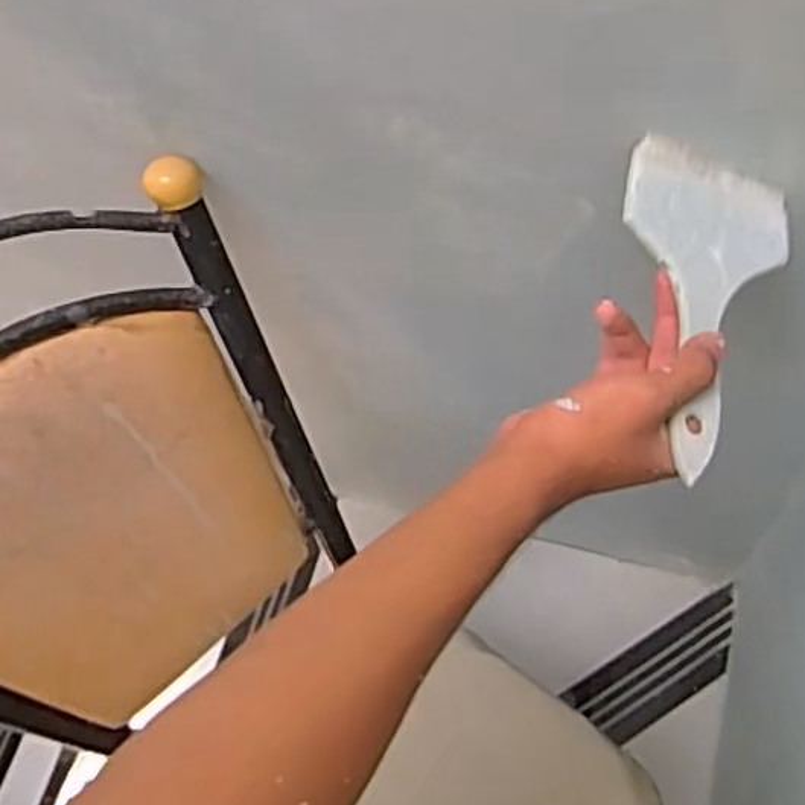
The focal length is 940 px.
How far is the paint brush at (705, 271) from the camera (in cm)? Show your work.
Edge pixels: (645, 135), (712, 459)
Physical span across the view: about 17.9 cm
Apparent span = sqrt((712 - 645)^2 + (459 - 135)^2) = 331 px
Distance = focal length * physical span / apparent span = 940 * 17.9 / 331 = 50.8 cm
